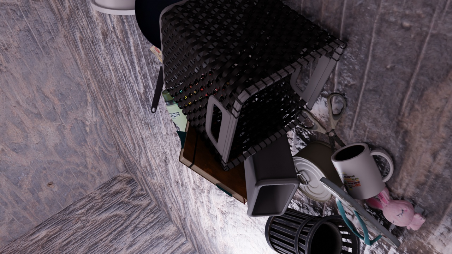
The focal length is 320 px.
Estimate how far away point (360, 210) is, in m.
0.66
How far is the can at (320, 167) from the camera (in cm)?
76.2
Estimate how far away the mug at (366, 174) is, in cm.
64.7
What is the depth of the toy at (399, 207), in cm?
65.6
